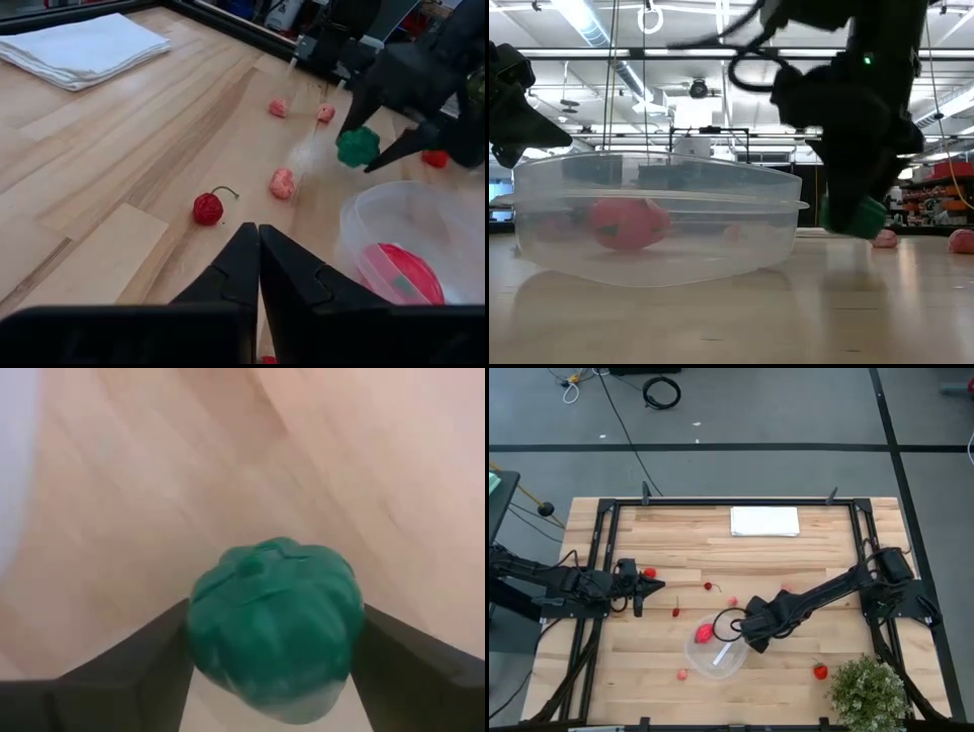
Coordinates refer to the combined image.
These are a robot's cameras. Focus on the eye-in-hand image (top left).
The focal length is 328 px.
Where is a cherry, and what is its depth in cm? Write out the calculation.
Pixel: (209, 206)
Opposite edges: (203, 194), (222, 213)
Size in pixels = sqrt((222 - 203)**2 + (213 - 194)**2) = 27 px
True size ~ 2.3 cm
Distance = focal length * true size / size in pixels = 328 * 2.3 / 27 = 27.9 cm
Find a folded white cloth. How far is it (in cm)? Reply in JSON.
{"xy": [81, 45], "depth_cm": 42.1}
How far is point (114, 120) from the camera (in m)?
0.344
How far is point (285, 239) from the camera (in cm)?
9.3
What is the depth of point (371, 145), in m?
0.378
